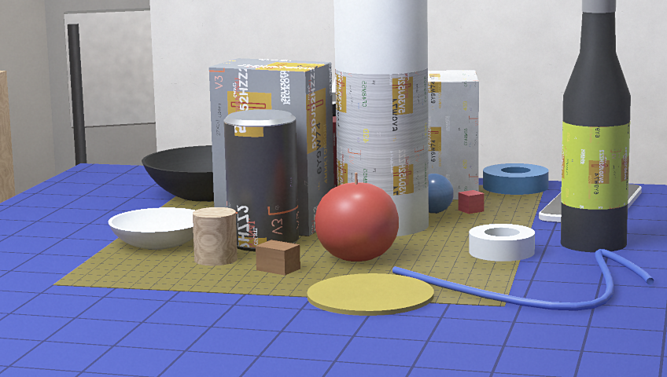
The surface at x=398, y=159 sits one hundred thirty-five centimetres from the camera.
The estimated depth of the surface at x=210, y=202 from the camera is one hundred fifty-one centimetres.
The surface at x=613, y=78 sits one hundred twenty-seven centimetres from the camera.
The box @ x=454, y=127 and the coaster @ x=370, y=294 are thirty-six centimetres apart.
The camera is separated from the box @ x=454, y=127 by one hundred forty-nine centimetres.
The distance of the surface at x=398, y=159 from the surface at x=42, y=58 is about four hundred fifteen centimetres.
The distance between the camera and the surface at x=594, y=44 comes out to one hundred twenty-seven centimetres.
Weighing the surface at x=606, y=289 against the surface at x=42, y=58 for camera distance, the nearer is the surface at x=606, y=289.
